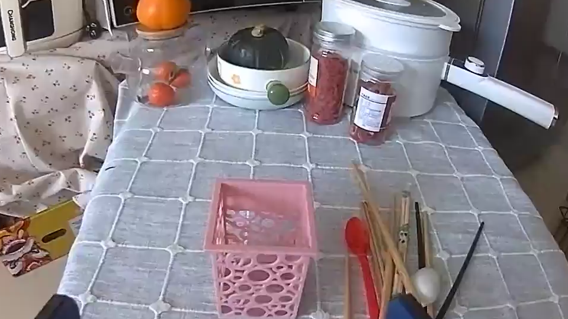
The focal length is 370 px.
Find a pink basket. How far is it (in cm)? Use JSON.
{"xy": [262, 227], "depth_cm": 30.6}
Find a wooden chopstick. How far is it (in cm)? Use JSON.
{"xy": [347, 297], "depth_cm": 31.5}
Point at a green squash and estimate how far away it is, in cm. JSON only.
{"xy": [254, 45], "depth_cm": 52.4}
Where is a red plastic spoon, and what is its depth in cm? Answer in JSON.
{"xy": [357, 232], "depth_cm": 37.0}
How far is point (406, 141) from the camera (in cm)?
50.0
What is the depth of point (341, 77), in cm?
48.2
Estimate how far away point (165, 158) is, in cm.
47.6
